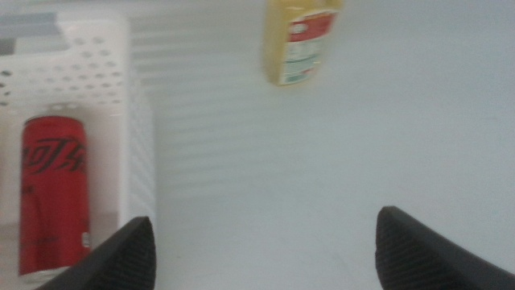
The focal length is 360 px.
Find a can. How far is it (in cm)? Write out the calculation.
Pixel: (52, 193)
Edges: (55, 116), (55, 268)
Apparent size = 268 - 116 = 152 px
Actual size ≈ 13.3 cm
Depth = focal length × actual size / apparent size = 360 × 13.3 / 152 = 31.5 cm
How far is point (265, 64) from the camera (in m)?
0.418
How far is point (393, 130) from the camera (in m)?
0.417
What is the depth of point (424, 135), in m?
0.415
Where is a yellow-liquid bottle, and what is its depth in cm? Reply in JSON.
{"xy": [302, 40], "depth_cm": 34.4}
